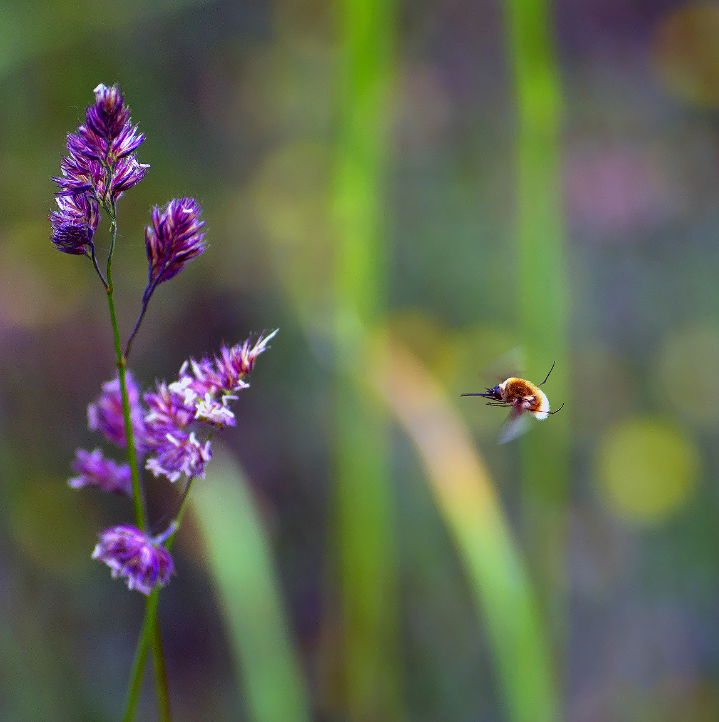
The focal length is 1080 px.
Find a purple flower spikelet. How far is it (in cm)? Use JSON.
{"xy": [173, 240], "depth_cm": 16.3}
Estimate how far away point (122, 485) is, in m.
0.180
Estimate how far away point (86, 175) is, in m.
0.159
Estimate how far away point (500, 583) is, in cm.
25.2
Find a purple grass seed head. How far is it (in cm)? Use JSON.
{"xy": [102, 151], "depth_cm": 15.5}
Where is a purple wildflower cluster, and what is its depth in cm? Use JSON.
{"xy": [165, 405], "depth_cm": 16.8}
